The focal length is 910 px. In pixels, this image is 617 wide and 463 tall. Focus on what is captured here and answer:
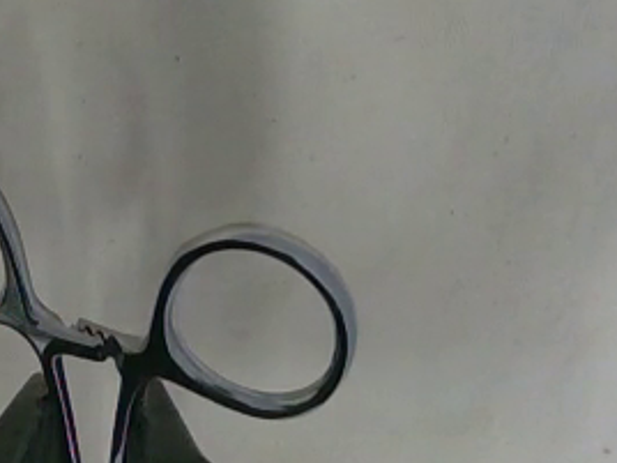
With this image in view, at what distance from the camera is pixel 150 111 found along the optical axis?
0.491 feet

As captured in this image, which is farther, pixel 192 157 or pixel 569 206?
pixel 569 206

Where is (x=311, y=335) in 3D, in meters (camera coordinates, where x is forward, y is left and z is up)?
(0.182, 0.000, -0.021)

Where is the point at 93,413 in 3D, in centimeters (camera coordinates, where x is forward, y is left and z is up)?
(17.5, 4.3, -3.6)

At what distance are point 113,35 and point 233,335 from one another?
0.213 ft

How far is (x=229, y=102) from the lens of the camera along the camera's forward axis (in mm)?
152

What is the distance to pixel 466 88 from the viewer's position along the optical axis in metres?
0.162

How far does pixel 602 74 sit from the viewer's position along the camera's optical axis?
6.56 inches

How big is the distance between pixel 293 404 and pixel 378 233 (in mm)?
42

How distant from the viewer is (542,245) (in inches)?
7.25

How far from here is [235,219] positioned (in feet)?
0.540

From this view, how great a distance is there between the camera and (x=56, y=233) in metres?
0.157

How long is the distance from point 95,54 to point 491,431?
124mm

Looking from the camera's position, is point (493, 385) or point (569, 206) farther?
point (493, 385)

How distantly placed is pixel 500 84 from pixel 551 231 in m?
0.035

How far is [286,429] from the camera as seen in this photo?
196 millimetres

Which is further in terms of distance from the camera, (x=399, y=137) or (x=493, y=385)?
(x=493, y=385)

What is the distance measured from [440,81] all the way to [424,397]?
0.239ft

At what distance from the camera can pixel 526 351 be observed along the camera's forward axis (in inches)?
7.84

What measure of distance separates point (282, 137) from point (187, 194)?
1.9cm

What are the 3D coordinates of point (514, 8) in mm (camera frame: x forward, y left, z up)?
(156, -32, 36)

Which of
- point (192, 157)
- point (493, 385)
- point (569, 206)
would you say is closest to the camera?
point (192, 157)

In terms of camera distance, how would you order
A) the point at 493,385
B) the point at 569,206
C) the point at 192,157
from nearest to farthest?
the point at 192,157 → the point at 569,206 → the point at 493,385
